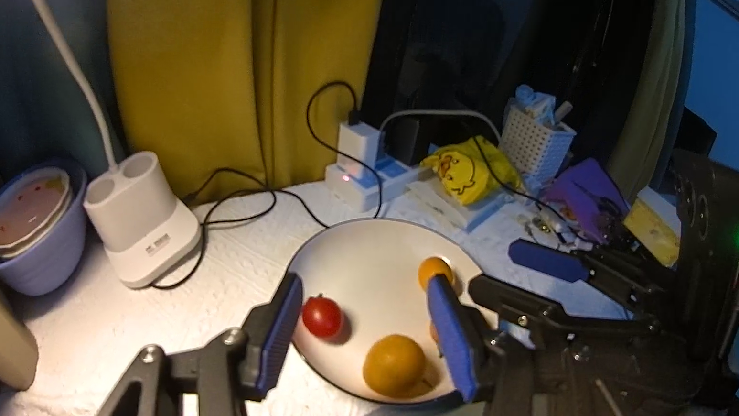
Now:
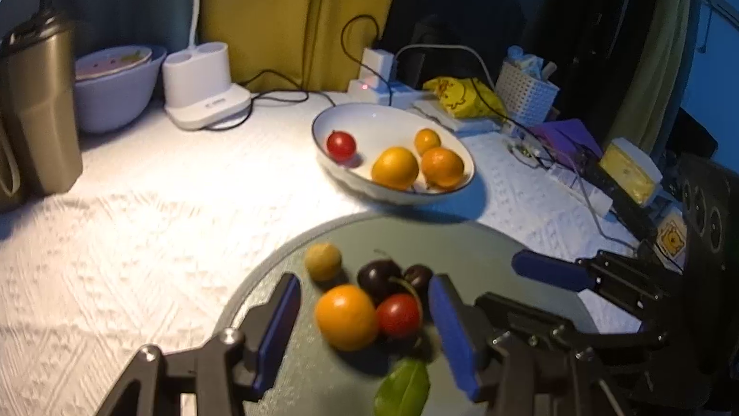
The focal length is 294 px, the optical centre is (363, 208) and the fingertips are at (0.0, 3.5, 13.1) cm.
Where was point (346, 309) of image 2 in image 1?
out of view
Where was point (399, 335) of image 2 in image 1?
out of view
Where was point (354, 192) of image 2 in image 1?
[348, 392]
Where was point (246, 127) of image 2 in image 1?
[201, 279]
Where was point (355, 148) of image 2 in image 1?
[341, 318]
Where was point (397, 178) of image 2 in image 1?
[402, 388]
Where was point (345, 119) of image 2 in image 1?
[325, 257]
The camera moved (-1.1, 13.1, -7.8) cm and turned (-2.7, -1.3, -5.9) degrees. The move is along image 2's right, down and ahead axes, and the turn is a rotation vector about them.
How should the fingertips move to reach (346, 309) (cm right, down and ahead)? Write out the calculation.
Match in image 1: out of view, so can't triangulate
Depth: about 14.5 cm
Right of the camera: about -0.9 cm
Down from the camera: about 5.2 cm
Offset = (right, down, depth) - fingertips = (-0.9, 5.2, 14.5) - (0.0, 3.5, 13.1) = (-0.9, 1.7, 1.4) cm
Would closing now pinch that exact spot? no
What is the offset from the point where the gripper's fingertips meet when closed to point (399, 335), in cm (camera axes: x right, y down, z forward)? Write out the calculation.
Match in image 1: out of view, so can't triangulate
Depth: about 15.4 cm
Right of the camera: about 2.1 cm
Down from the camera: about 7.2 cm
Offset = (right, down, depth) - fingertips = (2.1, 7.2, 15.4) - (0.0, 3.5, 13.1) = (2.1, 3.7, 2.3) cm
Would closing now pinch that exact spot? no
